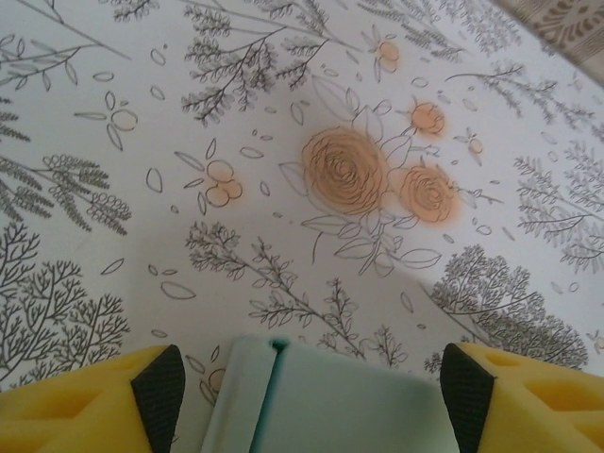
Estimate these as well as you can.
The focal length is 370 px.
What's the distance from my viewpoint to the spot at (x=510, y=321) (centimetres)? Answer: Maybe 16.5 centimetres.
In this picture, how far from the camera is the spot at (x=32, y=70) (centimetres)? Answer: About 12.2 centimetres.
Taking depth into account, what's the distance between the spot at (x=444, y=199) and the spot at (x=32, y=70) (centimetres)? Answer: Approximately 16.8 centimetres.
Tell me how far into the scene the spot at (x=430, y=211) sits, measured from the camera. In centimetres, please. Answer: The spot at (x=430, y=211) sits about 16.5 centimetres away.
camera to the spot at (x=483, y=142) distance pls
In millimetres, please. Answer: That's 188 millimetres.
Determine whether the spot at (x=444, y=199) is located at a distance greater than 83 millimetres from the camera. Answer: Yep.
